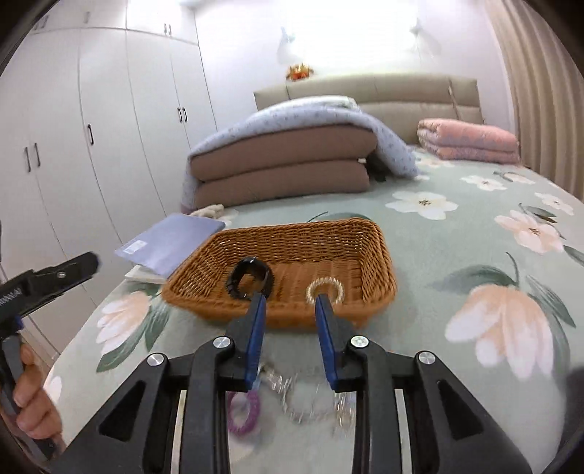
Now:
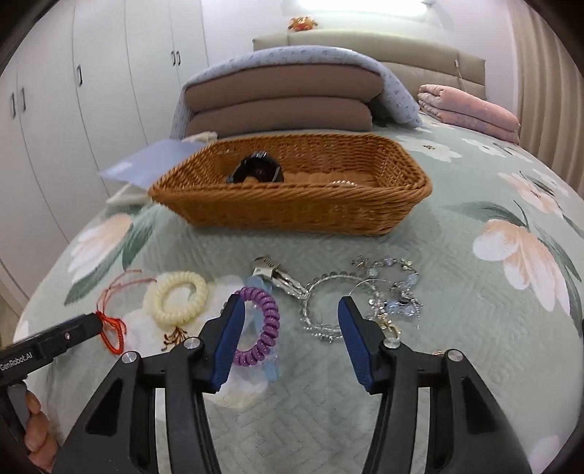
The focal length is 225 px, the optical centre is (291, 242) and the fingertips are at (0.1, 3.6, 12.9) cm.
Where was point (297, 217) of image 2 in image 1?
[282, 321]
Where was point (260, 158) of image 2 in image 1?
[252, 262]
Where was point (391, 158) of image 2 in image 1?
[371, 248]
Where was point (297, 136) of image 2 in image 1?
[288, 228]
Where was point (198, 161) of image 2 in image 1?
[203, 256]
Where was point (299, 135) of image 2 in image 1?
[290, 226]
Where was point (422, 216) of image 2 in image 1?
[402, 300]
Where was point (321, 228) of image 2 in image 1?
[301, 328]
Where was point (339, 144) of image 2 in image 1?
[327, 233]
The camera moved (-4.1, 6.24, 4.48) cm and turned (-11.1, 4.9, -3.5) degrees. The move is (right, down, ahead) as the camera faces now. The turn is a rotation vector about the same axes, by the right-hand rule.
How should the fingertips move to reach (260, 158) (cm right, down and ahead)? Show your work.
Same point in image 1: (252, 262)
Lens distortion: too large to triangulate
Estimated depth ≈ 24.0 cm
Right of the camera ≈ -3.5 cm
Down from the camera ≈ -9.6 cm
From the fingertips = (right, down, depth) - fingertips = (-3.5, -9.6, 24.0) - (0.1, 3.6, 12.9) = (-3.6, -13.2, 11.1) cm
Between the fingers? no
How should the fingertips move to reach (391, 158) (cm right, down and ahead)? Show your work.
Same point in image 1: (371, 248)
Lens distortion: too large to triangulate
Estimated depth ≈ 24.8 cm
Right of the camera ≈ 12.6 cm
Down from the camera ≈ -10.7 cm
From the fingertips = (right, down, depth) - fingertips = (12.6, -10.7, 24.8) - (0.1, 3.6, 12.9) = (12.5, -14.3, 11.9) cm
Between the fingers? no
